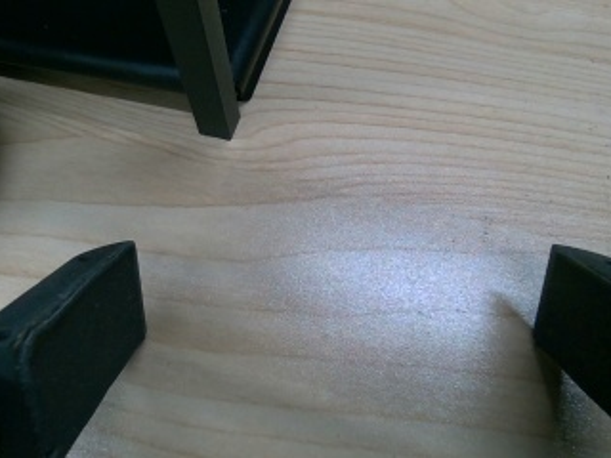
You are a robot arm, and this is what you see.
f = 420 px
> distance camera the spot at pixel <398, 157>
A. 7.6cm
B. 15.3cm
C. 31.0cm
B
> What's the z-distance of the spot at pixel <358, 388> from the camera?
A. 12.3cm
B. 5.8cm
A
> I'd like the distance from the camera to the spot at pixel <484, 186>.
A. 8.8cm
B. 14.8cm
B
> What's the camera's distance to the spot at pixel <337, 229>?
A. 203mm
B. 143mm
B
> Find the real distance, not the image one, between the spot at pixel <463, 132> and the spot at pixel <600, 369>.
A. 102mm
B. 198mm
A
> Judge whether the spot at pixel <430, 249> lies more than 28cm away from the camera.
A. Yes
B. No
B
